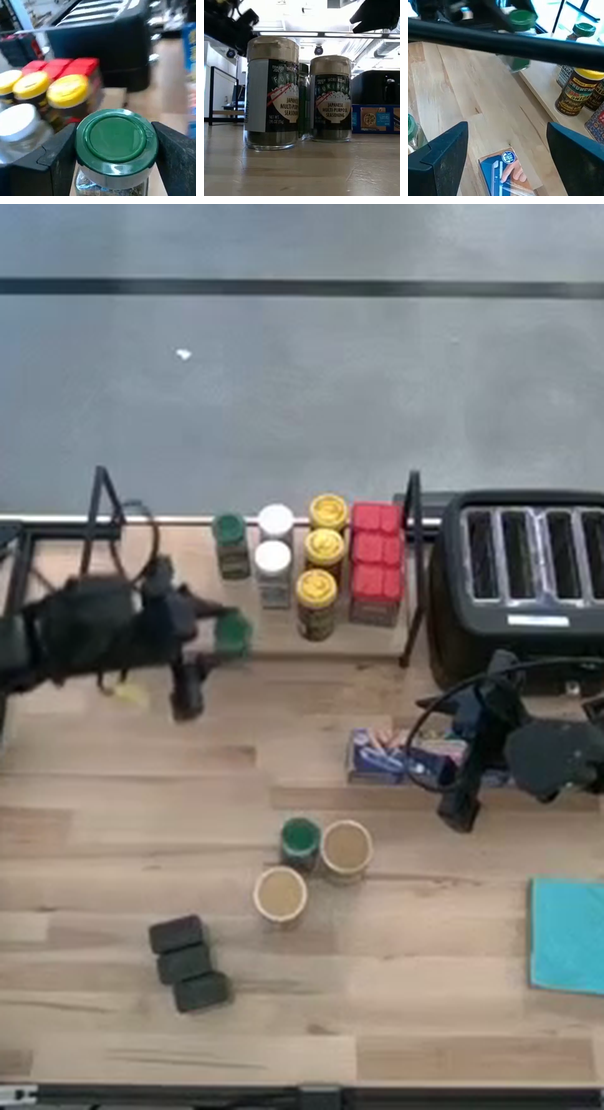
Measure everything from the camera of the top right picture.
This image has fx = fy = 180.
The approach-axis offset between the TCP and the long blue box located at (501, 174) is 10 centimetres.
